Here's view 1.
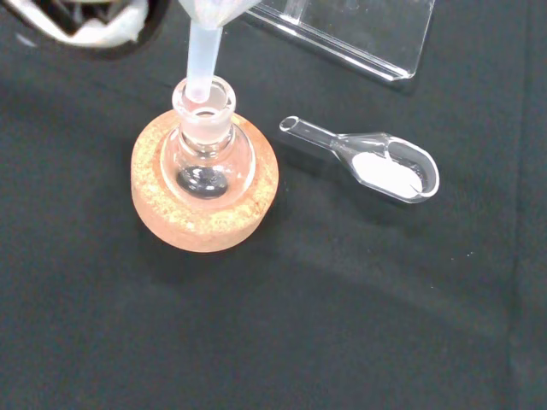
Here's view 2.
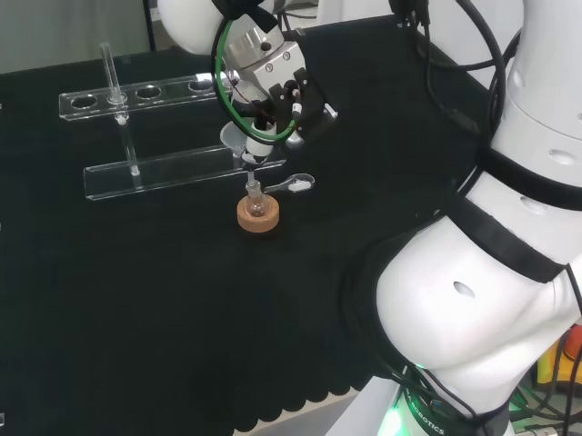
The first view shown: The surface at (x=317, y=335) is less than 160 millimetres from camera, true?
no
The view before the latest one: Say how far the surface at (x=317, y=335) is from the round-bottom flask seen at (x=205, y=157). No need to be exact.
approximately 115 millimetres
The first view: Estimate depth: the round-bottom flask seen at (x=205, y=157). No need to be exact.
approximately 257 millimetres
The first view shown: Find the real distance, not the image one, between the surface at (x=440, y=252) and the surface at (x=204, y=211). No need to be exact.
approximately 155 millimetres
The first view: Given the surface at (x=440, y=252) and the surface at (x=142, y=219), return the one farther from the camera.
the surface at (x=440, y=252)
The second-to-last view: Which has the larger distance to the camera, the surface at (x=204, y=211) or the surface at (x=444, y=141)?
the surface at (x=444, y=141)
